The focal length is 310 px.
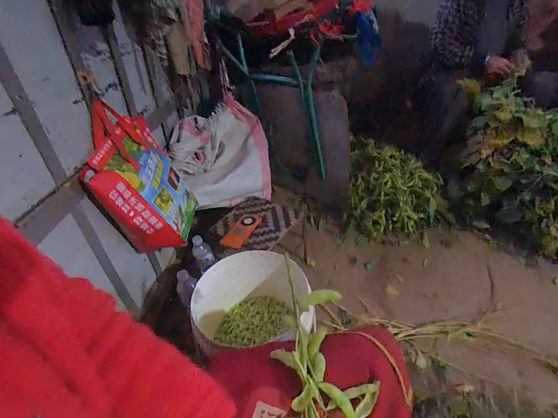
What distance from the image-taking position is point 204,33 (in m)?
0.96

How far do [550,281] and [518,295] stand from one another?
0.10 m

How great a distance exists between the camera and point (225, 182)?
1.05 metres

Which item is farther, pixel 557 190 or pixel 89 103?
pixel 557 190

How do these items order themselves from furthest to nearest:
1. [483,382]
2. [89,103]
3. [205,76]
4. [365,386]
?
[205,76] > [483,382] > [89,103] > [365,386]

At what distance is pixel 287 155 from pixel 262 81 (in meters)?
0.31

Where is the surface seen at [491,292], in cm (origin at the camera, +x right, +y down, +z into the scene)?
(76.2, 29.9, 110.0)

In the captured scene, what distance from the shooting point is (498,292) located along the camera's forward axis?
3.580ft

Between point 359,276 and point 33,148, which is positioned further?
point 359,276

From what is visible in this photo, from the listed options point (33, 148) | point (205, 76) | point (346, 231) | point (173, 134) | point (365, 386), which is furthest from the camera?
point (346, 231)

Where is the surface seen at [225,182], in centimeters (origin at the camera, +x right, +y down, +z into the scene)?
(-18.4, -9.0, 104.6)

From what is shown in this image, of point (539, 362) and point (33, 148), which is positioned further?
point (539, 362)

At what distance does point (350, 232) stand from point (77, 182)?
954 millimetres

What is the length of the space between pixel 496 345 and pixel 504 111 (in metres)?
0.84

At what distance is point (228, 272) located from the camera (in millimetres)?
819

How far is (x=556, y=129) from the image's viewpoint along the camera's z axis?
1.08m

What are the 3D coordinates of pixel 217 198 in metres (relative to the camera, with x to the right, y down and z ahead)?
(-0.204, -0.035, 1.022)

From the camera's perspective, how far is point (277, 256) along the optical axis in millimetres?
769

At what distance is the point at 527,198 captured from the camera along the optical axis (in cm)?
109.4

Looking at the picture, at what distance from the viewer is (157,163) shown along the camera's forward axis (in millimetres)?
814

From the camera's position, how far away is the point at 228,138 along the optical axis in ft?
3.77

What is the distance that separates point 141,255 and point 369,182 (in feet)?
2.75

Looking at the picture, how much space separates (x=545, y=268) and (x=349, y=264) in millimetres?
647
